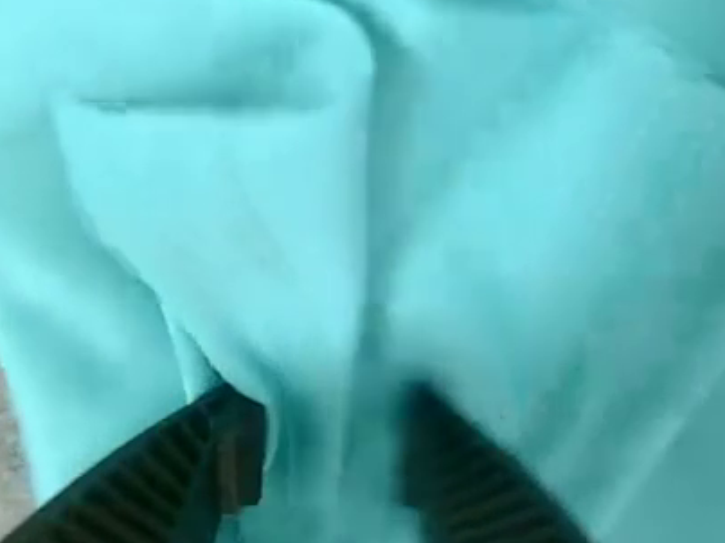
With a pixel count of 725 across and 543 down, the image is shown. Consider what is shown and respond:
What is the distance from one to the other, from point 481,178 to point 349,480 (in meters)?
0.05

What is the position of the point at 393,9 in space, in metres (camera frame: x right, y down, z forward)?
(0.004, -0.033, 0.103)

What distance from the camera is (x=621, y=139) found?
0.11 meters

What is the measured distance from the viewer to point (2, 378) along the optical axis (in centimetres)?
12.4

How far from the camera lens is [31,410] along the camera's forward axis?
4.87 inches

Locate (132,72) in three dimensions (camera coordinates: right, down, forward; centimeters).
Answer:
(-3.0, -2.6, 10.4)

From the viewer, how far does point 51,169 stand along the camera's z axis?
0.355ft

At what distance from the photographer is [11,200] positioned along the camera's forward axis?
0.11m

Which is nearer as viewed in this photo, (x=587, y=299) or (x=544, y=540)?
(x=544, y=540)

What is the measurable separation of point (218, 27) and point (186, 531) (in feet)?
0.20

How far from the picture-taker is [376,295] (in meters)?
0.12

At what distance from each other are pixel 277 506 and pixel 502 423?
39 millimetres

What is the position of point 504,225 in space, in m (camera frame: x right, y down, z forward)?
(0.020, -0.006, 0.116)

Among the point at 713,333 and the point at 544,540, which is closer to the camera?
the point at 544,540

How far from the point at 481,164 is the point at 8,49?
64mm

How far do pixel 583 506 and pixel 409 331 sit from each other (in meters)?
0.04

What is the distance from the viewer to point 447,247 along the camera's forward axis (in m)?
0.12

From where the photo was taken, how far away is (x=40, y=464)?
0.13 m

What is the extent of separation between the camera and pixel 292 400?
0.12 m

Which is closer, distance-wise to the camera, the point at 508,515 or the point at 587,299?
the point at 508,515

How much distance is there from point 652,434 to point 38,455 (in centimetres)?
9.8
